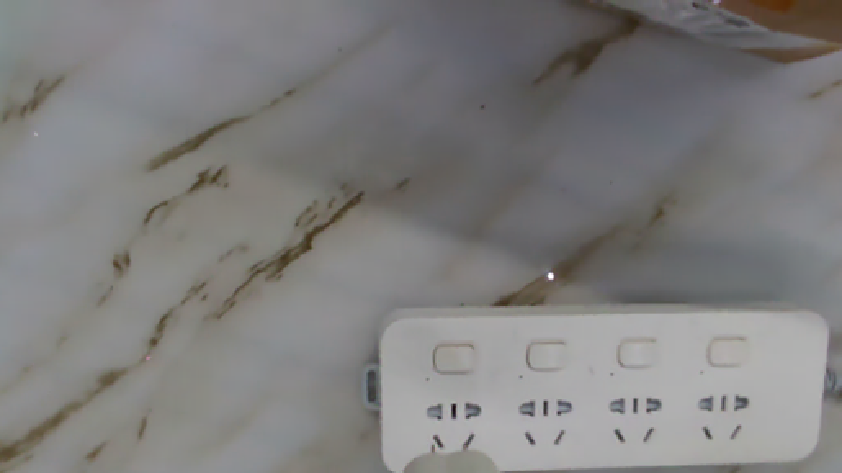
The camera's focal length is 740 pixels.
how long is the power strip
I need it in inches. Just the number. 8.1
